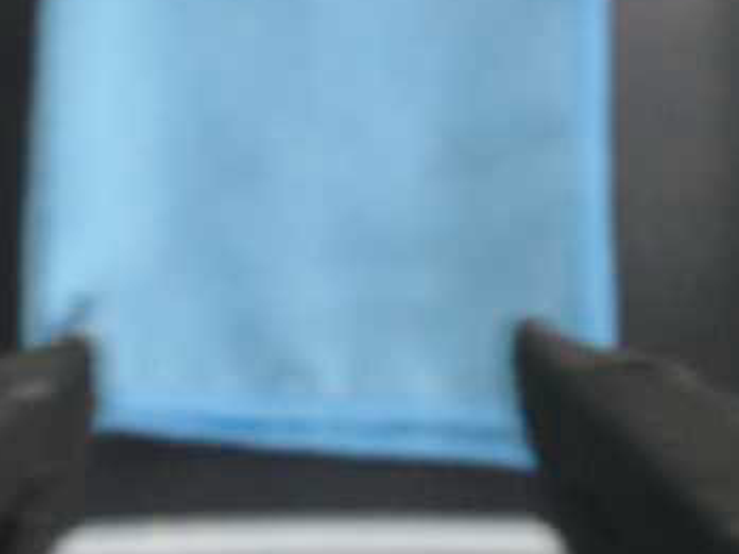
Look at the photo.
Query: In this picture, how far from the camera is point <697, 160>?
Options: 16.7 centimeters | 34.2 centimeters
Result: 34.2 centimeters
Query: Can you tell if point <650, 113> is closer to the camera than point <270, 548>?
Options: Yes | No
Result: No
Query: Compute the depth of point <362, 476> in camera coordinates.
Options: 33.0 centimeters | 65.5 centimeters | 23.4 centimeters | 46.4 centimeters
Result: 33.0 centimeters
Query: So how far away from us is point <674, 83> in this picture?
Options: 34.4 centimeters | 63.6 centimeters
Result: 34.4 centimeters
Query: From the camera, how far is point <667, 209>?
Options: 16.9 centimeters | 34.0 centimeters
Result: 34.0 centimeters
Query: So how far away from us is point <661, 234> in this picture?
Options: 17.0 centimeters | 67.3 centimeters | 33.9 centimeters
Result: 33.9 centimeters
